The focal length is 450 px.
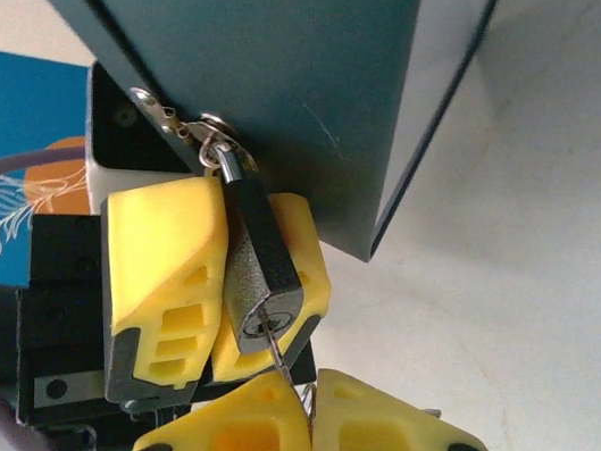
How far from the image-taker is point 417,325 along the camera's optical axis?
0.772 ft

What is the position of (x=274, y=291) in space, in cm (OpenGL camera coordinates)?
(-0.5, -1.2, -8.3)

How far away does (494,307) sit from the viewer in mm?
185

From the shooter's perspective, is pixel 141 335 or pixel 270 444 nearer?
pixel 270 444

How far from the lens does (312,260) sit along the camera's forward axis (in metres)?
0.105

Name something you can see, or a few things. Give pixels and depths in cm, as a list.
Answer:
- thin pale key (276, 349): 9.6 cm
- blue painted tin (285, 64): 7.6 cm
- small dark padlock (263, 269): 8.5 cm

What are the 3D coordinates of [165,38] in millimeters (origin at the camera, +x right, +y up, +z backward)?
(-25, 35, -84)

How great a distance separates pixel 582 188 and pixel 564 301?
0.040 meters

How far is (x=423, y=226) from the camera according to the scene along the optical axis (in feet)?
0.781

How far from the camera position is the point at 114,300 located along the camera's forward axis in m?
0.093

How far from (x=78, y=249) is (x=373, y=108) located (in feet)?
0.377

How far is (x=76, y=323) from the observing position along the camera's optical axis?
14.2cm

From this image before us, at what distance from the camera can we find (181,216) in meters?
0.094

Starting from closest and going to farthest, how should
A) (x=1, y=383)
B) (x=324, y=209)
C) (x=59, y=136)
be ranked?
(x=324, y=209) → (x=1, y=383) → (x=59, y=136)

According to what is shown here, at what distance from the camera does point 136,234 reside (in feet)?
0.317

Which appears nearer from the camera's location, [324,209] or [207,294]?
[207,294]

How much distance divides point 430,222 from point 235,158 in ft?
0.510
